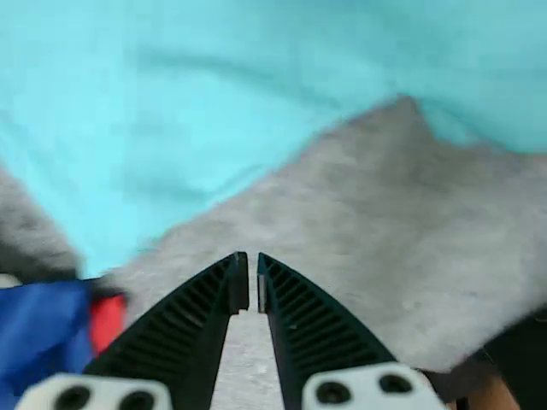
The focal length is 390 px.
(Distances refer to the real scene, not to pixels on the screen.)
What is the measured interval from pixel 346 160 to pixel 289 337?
0.450ft

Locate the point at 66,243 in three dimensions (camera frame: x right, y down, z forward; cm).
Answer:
(-11.8, 2.6, 23.5)

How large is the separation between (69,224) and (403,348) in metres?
0.232

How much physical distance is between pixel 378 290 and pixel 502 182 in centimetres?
9.6

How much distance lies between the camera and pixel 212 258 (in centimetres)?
23.9

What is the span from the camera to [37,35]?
187 mm

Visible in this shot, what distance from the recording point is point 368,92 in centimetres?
19.7

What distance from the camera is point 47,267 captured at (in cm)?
24.2

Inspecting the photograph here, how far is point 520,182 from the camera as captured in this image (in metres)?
0.218

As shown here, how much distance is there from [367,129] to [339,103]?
0.067ft

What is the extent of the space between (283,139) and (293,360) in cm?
13.9

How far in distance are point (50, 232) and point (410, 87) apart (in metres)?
0.217

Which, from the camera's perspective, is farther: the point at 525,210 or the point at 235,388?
the point at 235,388

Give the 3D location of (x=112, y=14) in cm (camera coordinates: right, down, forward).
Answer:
(-7.1, -8.8, 18.3)

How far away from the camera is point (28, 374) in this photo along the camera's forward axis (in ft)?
0.727

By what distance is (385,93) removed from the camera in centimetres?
19.7

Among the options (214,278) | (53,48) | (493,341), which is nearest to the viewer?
(214,278)

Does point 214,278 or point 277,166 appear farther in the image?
point 277,166

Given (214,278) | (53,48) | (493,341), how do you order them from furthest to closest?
1. (493,341)
2. (53,48)
3. (214,278)

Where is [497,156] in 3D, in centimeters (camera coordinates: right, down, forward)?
(12.7, -2.4, 21.1)

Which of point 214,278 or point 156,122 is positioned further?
point 156,122

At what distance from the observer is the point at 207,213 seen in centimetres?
22.6

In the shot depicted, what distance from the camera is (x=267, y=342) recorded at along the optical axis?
0.270 metres
